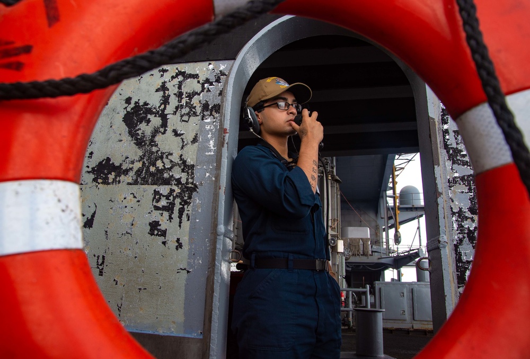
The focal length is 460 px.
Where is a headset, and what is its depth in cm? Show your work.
Position in the image: (255, 122)
Edges: (243, 118), (301, 122)
Size in the image = √((301 − 243)² + (122 − 118)²) = 58 px
Physical size ≈ 24.0 cm
Depth = focal length × physical size / size in the image = 460 × 24.0 / 58 = 190.3 cm
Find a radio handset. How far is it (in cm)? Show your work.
Position in the image: (299, 123)
Edges: (294, 116), (322, 146)
Size in the image = √((322 − 294)² + (146 − 116)²) = 41 px
Physical size ≈ 17.5 cm
Depth = focal length × physical size / size in the image = 460 × 17.5 / 41 = 196.3 cm
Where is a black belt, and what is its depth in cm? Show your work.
Position in the image: (295, 263)
Edges: (254, 262), (327, 265)
Size in the image = √((327 − 254)² + (265 − 262)²) = 73 px
Physical size ≈ 26.0 cm
Depth = focal length × physical size / size in the image = 460 × 26.0 / 73 = 163.8 cm
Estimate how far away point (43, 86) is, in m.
1.075
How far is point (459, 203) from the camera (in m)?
1.963
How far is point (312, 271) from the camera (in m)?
1.674
